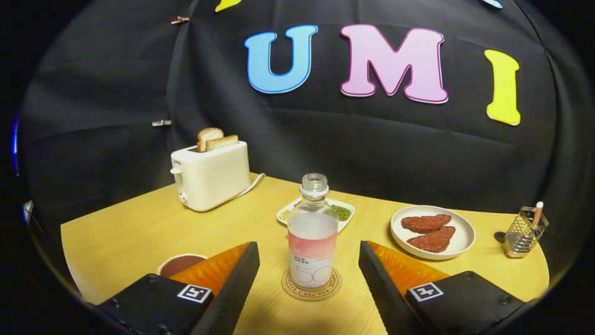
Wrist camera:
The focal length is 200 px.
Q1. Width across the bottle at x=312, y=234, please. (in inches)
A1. 2.1 inches

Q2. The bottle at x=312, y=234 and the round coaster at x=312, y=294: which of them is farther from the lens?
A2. the round coaster

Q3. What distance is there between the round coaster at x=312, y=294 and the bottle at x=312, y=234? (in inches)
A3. 5.0 inches

